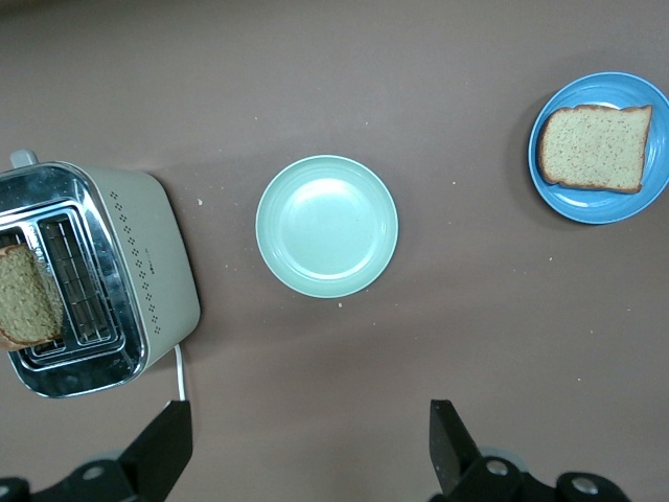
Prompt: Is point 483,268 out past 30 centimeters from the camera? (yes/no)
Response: Yes

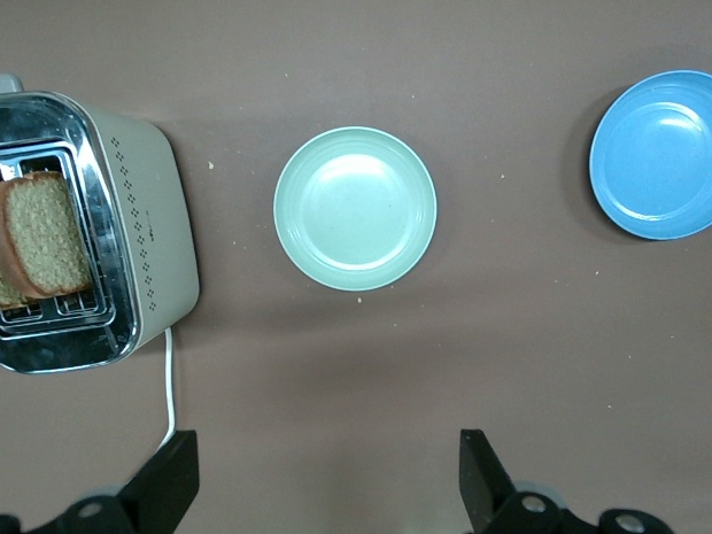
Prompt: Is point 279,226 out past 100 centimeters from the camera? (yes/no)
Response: No

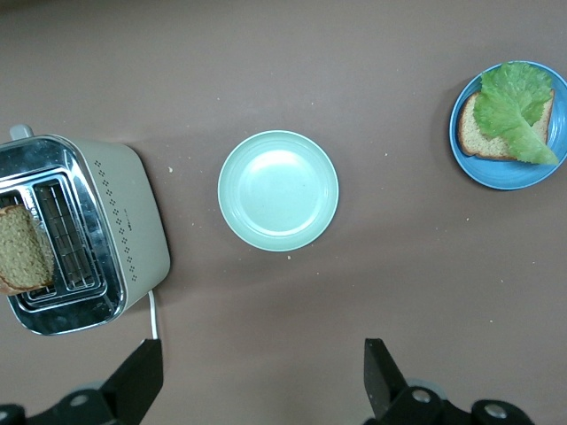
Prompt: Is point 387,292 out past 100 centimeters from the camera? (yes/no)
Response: No

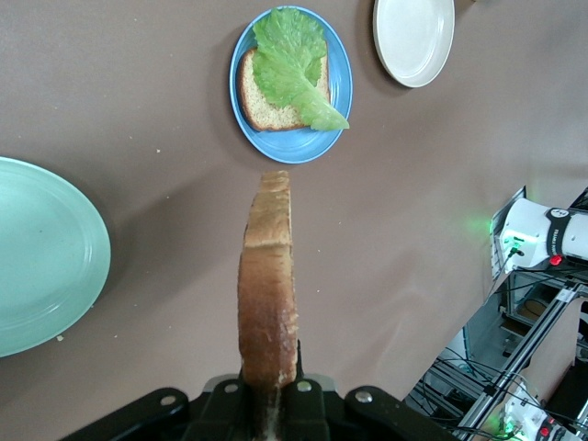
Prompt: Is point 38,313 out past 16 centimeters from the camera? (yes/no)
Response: Yes

